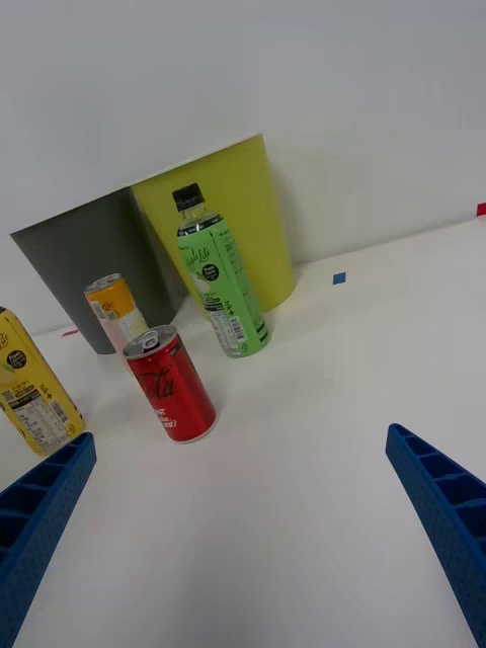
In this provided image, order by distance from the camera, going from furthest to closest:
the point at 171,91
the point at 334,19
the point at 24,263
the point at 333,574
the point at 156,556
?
the point at 24,263
the point at 171,91
the point at 334,19
the point at 156,556
the point at 333,574

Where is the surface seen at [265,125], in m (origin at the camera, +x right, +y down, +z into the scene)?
(0.037, -0.306, 0.605)

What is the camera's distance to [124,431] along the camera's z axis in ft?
1.443

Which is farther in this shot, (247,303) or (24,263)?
(24,263)

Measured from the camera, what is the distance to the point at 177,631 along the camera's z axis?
9.22 inches

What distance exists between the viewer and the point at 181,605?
24.7 cm

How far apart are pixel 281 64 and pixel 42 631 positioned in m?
0.676

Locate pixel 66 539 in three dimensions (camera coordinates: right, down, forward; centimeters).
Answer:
(-14.7, 18.0, 33.0)

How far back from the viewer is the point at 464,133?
0.572 meters

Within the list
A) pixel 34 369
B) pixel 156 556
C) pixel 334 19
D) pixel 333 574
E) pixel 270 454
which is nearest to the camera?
pixel 333 574

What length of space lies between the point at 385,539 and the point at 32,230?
0.540 metres

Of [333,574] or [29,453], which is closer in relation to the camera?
[333,574]

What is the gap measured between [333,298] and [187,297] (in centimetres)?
32.1

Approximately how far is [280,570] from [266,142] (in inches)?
22.67

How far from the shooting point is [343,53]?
542 millimetres

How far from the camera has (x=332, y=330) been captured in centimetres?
47.4

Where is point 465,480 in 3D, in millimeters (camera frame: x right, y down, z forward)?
(63, 44, 111)

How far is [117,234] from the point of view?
0.578 meters

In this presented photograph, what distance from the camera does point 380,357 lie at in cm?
39.5

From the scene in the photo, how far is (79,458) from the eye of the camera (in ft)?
0.436

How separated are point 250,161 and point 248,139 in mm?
26

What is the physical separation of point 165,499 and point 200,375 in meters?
0.182

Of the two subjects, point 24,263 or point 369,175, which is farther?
point 24,263
